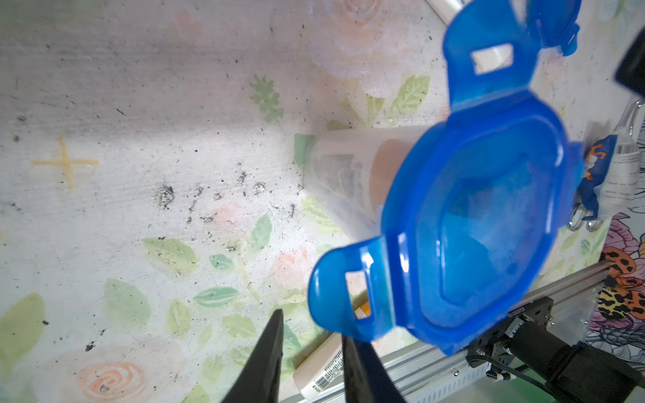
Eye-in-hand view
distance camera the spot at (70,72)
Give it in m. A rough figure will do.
roughly 0.14 m
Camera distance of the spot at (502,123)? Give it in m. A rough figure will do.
roughly 0.06 m
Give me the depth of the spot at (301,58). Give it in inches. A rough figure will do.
roughly 7 in
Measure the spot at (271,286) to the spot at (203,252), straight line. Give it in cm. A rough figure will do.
roughly 7 cm
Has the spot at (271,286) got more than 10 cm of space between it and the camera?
yes
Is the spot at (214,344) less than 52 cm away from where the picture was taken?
yes
